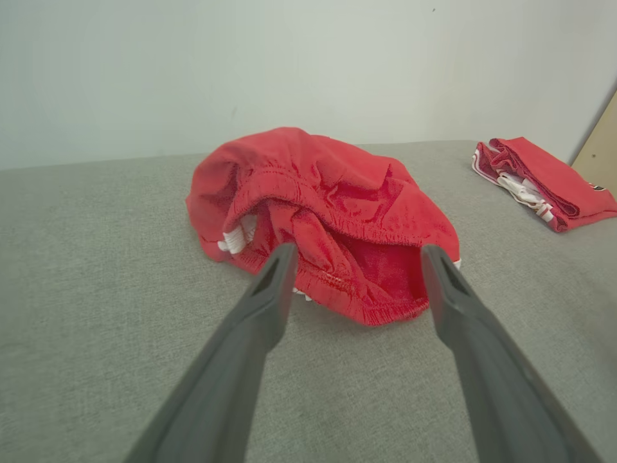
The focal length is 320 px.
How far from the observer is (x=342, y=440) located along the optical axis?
15.7 centimetres

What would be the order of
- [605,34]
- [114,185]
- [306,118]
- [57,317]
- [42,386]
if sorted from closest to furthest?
[42,386]
[57,317]
[114,185]
[306,118]
[605,34]

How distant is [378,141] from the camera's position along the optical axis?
71.5cm

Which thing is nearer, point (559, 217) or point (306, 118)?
point (559, 217)

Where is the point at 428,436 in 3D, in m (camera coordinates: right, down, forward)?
(0.067, 0.116, 0.161)

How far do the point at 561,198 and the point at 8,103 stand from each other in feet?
2.39

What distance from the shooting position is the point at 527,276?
0.862 feet

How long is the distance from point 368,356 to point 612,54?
129.9 cm

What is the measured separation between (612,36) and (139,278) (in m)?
1.34

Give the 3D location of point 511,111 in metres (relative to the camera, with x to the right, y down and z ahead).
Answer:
(0.583, -0.347, 0.825)

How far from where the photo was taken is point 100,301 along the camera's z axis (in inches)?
8.08

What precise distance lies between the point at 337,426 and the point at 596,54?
1252 mm

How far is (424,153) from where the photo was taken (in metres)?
0.48

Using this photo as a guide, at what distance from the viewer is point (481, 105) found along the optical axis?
77.0 cm

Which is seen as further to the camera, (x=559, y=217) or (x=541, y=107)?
(x=541, y=107)

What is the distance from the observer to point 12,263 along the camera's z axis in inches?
8.89

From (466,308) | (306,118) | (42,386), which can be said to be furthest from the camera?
(306,118)

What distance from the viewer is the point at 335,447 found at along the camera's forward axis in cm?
15.4

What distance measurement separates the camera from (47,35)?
42.4cm

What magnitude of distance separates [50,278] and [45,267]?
1.2 cm

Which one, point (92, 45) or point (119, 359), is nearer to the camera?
point (119, 359)

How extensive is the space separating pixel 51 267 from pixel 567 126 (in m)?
1.36

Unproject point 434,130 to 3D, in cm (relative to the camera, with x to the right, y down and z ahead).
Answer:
(32.0, -25.6, 75.7)
